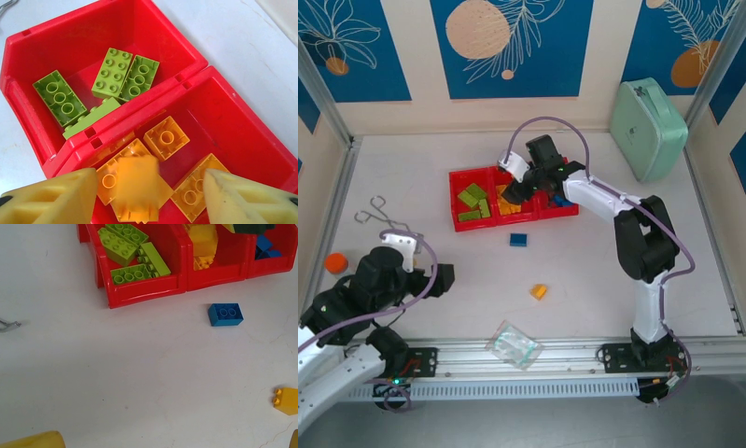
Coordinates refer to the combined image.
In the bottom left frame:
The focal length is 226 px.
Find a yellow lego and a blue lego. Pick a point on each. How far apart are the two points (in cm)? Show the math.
Yellow lego: pixel (290, 399), depth ~ 32.5 cm
Blue lego: pixel (225, 314), depth ~ 35.3 cm
Difference in the image plane ~ 15.6 cm
Depth difference = 35.3 - 32.5 = 2.8 cm
Total distance = sqrt(difference in the image plane**2 + depth difference**2) = sqrt(15.6**2 + 2.8**2) = 15.8 cm
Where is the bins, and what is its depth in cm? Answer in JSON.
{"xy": [146, 294], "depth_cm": 30.8}
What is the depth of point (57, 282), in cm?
31.5
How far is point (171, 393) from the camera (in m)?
0.30
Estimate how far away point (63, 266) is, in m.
0.33
